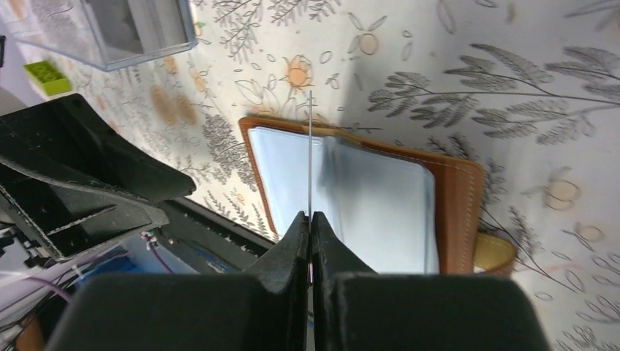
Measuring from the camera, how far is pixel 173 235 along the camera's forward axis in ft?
1.544

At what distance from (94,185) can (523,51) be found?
243 mm

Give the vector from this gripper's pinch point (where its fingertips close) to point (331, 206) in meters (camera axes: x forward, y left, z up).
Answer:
(0.048, -0.012, 0.001)

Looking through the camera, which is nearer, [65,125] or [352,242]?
[352,242]

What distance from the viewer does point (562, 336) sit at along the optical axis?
0.150 meters

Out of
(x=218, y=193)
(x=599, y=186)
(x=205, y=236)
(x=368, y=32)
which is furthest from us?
(x=205, y=236)

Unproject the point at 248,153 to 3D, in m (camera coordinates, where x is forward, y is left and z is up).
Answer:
(0.232, 0.047, 0.019)

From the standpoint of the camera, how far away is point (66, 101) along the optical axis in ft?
0.791

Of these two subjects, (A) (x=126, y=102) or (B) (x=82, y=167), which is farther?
(A) (x=126, y=102)

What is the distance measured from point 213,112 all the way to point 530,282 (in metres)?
0.232

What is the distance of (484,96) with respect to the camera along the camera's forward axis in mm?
123

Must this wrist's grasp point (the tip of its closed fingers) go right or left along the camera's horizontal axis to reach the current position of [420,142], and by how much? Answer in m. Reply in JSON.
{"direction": "right", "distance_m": 0.052}

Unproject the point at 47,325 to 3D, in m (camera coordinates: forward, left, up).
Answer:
(0.744, 0.632, -0.346)

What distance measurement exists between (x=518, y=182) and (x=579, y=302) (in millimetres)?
62

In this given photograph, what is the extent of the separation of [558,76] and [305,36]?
110mm

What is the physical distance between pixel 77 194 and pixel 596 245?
28.6 cm

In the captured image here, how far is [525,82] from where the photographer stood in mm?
112

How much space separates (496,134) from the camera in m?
0.126

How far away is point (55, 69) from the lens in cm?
46.4

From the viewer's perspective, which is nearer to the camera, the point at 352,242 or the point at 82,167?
the point at 352,242

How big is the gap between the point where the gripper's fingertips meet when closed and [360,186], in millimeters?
40

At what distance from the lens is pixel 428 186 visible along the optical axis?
0.146 meters

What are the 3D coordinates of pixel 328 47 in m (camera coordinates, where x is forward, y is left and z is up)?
(0.156, -0.008, 0.065)

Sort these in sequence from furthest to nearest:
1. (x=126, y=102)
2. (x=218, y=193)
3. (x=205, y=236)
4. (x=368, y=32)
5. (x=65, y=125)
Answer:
(x=205, y=236)
(x=126, y=102)
(x=218, y=193)
(x=65, y=125)
(x=368, y=32)

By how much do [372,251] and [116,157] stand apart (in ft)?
0.678

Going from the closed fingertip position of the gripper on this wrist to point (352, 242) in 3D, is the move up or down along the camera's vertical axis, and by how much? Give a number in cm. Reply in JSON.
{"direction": "down", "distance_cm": 2.2}

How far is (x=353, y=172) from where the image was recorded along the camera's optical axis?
0.570ft
